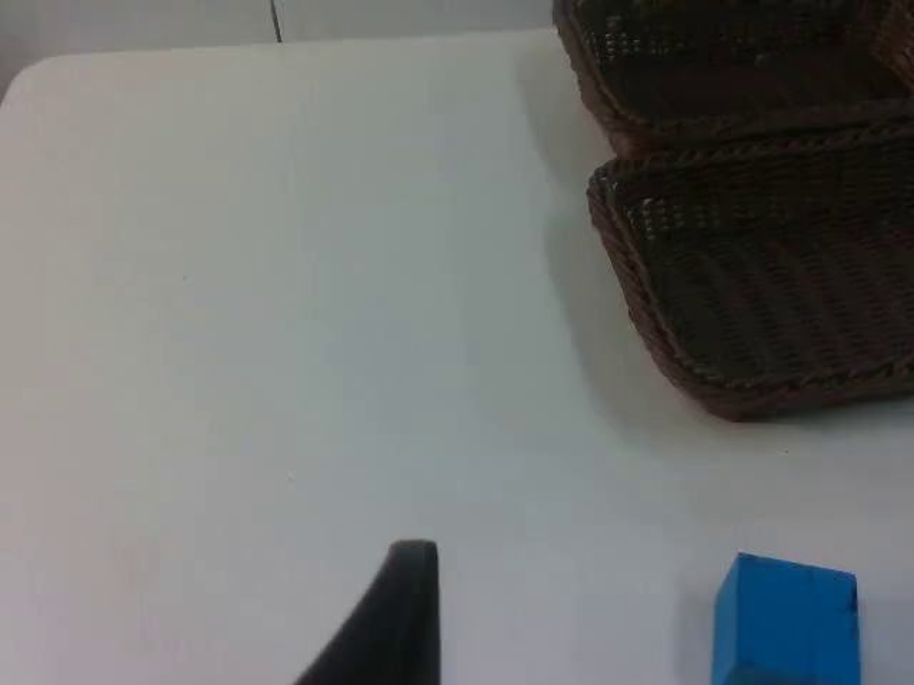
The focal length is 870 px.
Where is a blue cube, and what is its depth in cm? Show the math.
Location: (786, 617)
Endpoints: (716, 619), (857, 619)
Span in pixels = 857 − 716 = 141 px
Actual span ≈ 5.8 cm
Depth = focal length × actual span / span in pixels = 870 × 5.8 / 141 = 35.8 cm
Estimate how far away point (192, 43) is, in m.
0.742
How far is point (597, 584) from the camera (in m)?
0.423
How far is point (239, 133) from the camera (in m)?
0.666
